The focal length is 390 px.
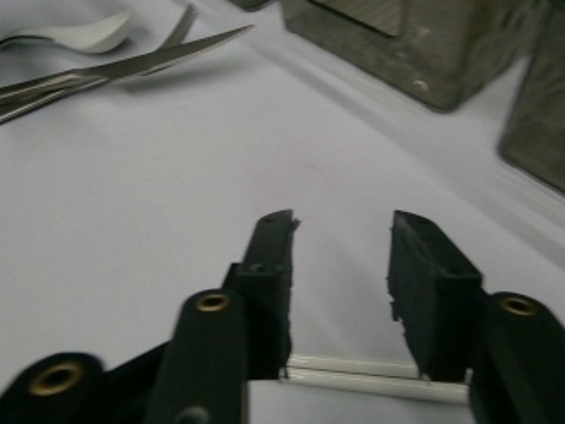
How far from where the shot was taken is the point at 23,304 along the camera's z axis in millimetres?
186

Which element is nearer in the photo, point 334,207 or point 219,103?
point 334,207

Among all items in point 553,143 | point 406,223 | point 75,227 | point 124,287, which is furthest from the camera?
point 75,227

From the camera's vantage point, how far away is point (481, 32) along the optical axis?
17.4 centimetres

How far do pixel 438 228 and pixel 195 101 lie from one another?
0.202 meters

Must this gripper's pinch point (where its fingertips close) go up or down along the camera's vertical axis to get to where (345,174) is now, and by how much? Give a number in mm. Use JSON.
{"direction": "up", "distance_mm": 26}

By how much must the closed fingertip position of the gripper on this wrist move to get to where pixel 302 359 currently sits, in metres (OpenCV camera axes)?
(-0.007, 0.050, 0.035)

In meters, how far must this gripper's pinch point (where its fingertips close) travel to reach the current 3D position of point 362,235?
0.064

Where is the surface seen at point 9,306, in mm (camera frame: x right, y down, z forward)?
(-128, 45, 187)

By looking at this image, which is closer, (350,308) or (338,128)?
(350,308)

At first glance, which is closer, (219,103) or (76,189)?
(76,189)

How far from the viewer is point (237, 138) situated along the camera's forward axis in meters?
0.224

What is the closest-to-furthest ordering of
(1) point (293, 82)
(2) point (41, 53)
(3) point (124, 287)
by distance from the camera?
1. (3) point (124, 287)
2. (1) point (293, 82)
3. (2) point (41, 53)

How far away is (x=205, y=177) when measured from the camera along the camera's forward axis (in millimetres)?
211

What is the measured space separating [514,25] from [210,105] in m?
0.176

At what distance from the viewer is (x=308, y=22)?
9.95 inches

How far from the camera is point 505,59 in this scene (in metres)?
0.206

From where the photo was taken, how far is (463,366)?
0.073 m

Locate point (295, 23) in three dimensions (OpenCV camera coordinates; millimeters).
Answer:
(10, -131, 265)

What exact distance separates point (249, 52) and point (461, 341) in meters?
0.250

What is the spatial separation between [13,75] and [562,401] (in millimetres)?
382

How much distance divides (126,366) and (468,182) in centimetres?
16.5

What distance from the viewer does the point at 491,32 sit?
17.9 cm

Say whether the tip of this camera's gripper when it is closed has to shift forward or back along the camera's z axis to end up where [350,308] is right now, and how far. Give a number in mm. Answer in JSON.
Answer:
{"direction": "forward", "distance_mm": 43}

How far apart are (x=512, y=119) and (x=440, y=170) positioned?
0.038 m

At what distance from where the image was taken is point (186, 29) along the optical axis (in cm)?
27.8

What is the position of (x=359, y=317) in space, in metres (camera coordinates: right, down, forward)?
(0.031, 0.042, 0.152)
